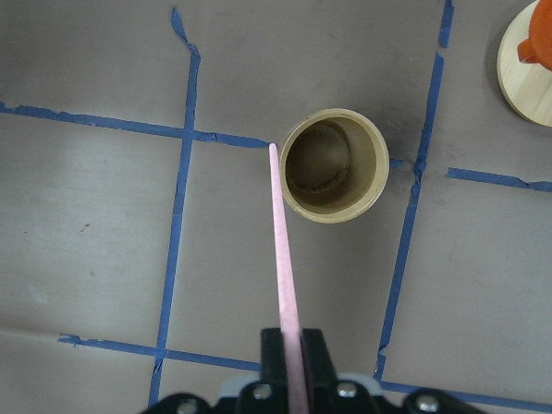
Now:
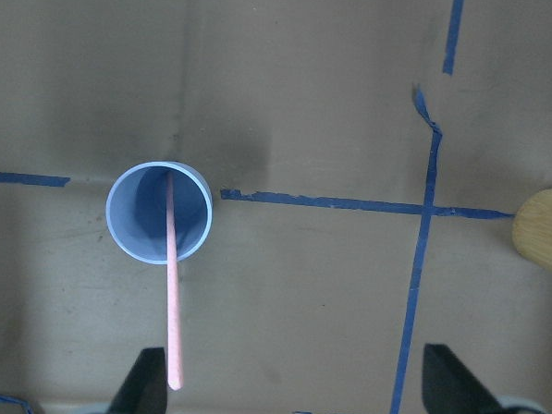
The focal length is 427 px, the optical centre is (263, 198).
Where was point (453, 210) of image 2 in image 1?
[214, 135]
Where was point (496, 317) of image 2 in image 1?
[263, 250]
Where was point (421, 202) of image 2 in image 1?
[181, 126]
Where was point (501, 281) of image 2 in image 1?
[266, 212]
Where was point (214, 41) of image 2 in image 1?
out of view
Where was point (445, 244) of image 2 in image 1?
[207, 170]
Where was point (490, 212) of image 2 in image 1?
[252, 139]
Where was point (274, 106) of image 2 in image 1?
[35, 21]
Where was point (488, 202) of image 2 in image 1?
[250, 129]
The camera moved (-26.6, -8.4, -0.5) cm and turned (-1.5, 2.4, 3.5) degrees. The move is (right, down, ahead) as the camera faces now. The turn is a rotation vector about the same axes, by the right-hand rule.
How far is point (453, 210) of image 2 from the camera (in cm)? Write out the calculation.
Same point in image 1: (214, 135)
Lens distortion: small
Without the rotation = (214, 135) rotated by (1.5, -2.4, -3.5) degrees = (191, 127)
Shift in x = 191 - 453 = -262 px
Pixels from centre = 191 - 263 = -72 px
Depth = (focal length * move right - pixels from centre * move ahead) / shift = (427 * (-26.6) - (-72) * (-0.5)) / (-262) = (-11358.2 - 36) / (-262) = -11394.2 / (-262) = 43.5 cm
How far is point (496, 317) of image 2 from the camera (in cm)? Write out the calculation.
Same point in image 1: (263, 250)
Lens distortion: small
Without the rotation = (263, 250) rotated by (1.5, -2.4, -3.5) degrees = (248, 239)
Shift in x = 248 - 496 = -248 px
Pixels from centre = 248 - 263 = -15 px
Depth = (focal length * move right - pixels from centre * move ahead) / shift = (427 * (-26.6) - (-15) * (-0.5)) / (-248) = (-11358.2 - 7.5) / (-248) = -11365.7 / (-248) = 45.8 cm
